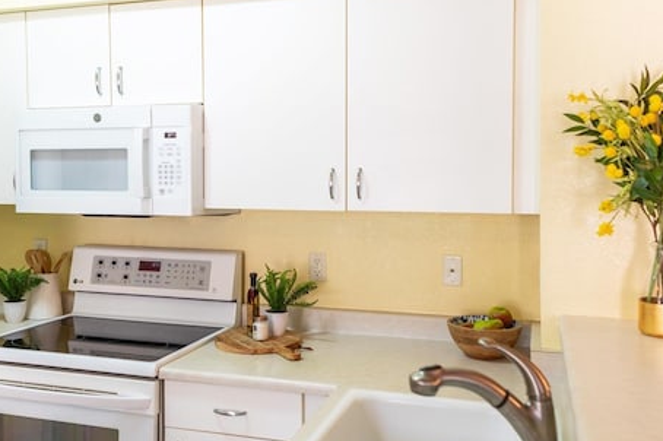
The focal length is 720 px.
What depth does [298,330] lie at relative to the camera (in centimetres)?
266

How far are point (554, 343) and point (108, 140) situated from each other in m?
1.59

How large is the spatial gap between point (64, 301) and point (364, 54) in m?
1.63

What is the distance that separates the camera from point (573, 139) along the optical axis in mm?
1992

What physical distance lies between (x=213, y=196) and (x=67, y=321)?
32.8 inches

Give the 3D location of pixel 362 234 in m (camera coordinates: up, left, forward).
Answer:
(-0.05, -0.11, 2.61)

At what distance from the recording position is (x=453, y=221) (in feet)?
8.24

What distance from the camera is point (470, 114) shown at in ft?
7.08

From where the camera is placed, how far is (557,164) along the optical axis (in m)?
2.01

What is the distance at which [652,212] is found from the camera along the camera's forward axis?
1.80 metres

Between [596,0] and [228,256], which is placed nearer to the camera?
[596,0]

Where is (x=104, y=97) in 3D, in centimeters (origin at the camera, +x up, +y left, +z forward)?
(44, 80, 254)

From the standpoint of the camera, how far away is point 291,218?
269 centimetres

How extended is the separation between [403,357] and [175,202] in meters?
0.92

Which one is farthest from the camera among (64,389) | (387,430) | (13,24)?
(13,24)

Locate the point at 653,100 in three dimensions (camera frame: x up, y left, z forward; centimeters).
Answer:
(28, -75, 171)

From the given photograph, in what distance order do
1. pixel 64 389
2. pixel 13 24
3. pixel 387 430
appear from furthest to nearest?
pixel 13 24 → pixel 64 389 → pixel 387 430

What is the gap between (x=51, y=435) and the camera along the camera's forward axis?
87.9 inches

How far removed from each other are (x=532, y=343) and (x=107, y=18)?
1.80 m

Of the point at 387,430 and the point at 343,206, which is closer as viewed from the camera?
the point at 387,430

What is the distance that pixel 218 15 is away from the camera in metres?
2.41

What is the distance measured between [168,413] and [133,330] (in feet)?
1.80

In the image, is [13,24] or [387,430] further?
[13,24]
